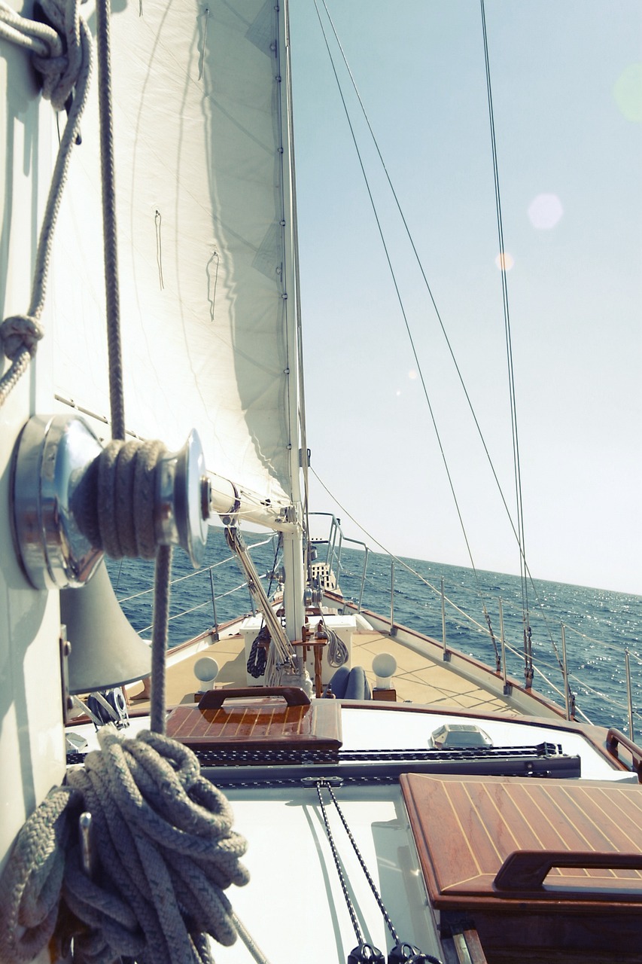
1. Can you tell how far the wooden hatch cover at (260, 723) is from the camera? (Unit: m) Tell me briefly.
Roughly 2.23 m from the viewpoint.
